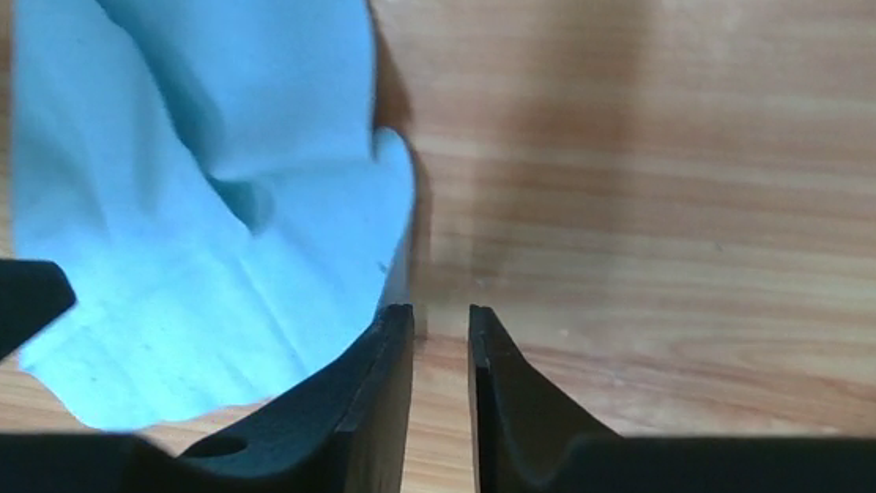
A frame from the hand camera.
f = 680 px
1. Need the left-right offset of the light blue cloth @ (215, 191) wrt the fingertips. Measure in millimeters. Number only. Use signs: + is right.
-50
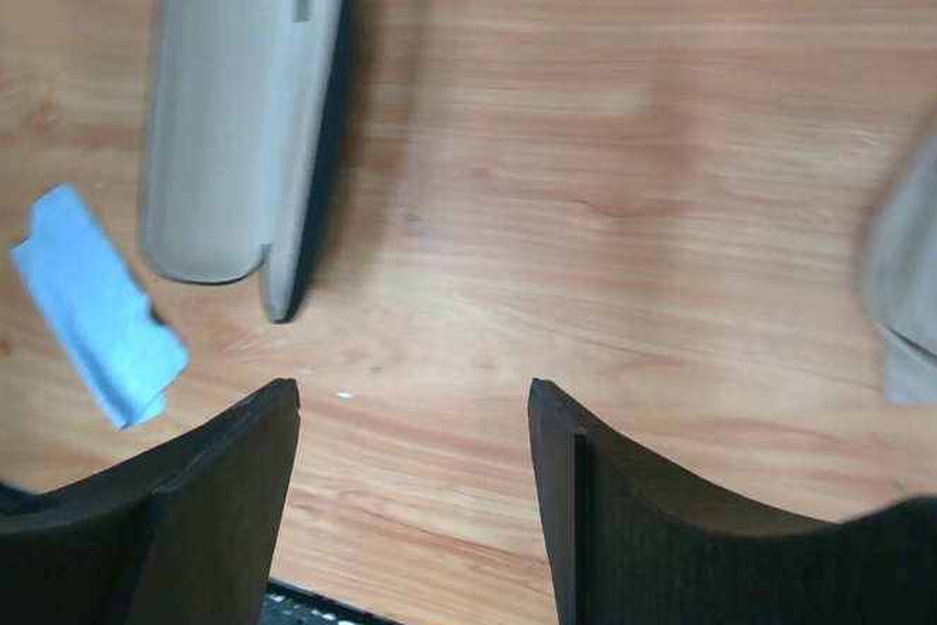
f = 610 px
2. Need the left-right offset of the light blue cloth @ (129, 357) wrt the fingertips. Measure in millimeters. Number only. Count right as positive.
-188
